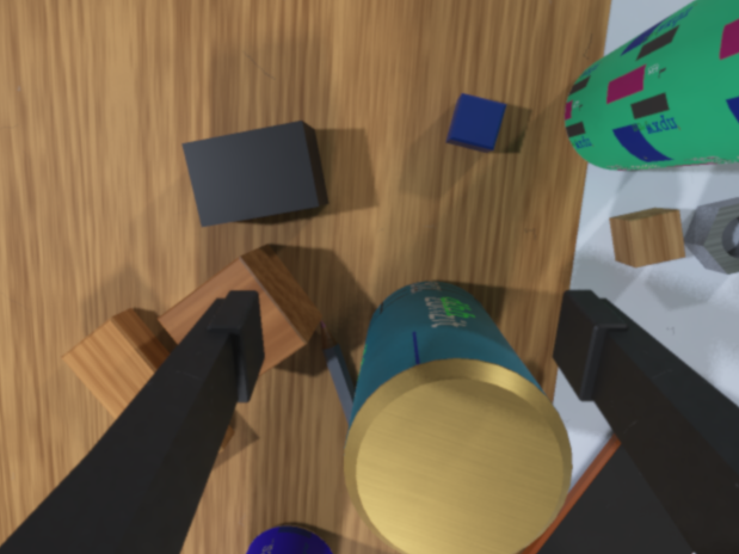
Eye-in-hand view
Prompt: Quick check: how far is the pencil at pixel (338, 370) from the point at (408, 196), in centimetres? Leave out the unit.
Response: 9.7

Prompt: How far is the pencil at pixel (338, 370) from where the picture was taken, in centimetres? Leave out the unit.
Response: 25.2

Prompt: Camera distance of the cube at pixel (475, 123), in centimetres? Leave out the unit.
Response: 21.5

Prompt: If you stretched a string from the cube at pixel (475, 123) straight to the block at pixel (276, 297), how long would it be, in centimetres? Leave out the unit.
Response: 11.7

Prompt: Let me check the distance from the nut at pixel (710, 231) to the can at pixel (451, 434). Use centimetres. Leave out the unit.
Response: 17.3

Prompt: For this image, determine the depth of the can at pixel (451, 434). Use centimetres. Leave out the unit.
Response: 13.4

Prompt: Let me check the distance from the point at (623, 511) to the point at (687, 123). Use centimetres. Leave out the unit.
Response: 21.3

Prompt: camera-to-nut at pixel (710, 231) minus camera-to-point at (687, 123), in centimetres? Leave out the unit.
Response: 8.2

